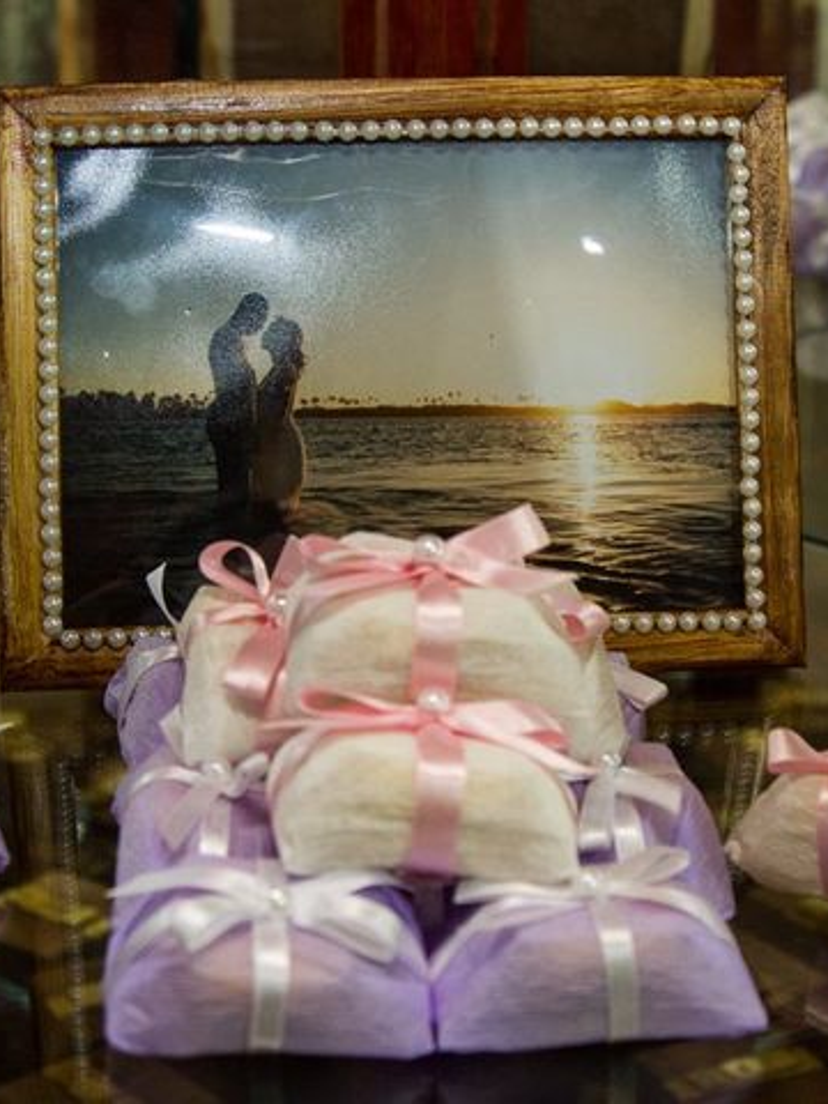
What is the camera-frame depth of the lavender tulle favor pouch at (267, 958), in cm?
52.4
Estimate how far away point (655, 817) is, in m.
0.622
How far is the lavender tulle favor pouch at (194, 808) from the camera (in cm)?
59.8
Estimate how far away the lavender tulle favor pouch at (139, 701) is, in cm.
70.8
